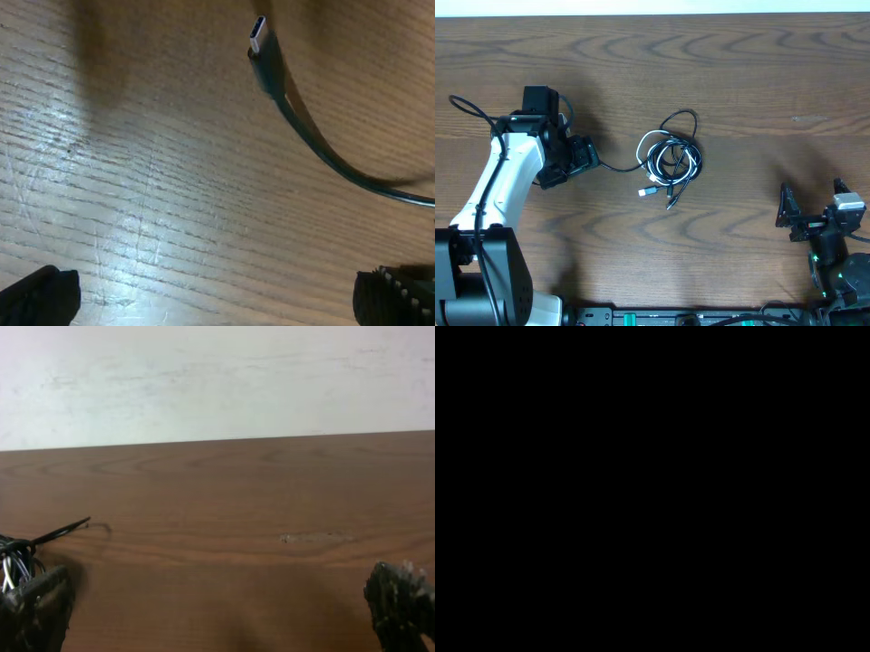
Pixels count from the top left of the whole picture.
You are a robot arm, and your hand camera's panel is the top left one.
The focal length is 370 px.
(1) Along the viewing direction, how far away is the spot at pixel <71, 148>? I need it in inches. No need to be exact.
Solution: About 6 inches from the camera.
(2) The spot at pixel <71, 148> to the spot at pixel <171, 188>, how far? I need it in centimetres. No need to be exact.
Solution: The distance is about 4 centimetres.
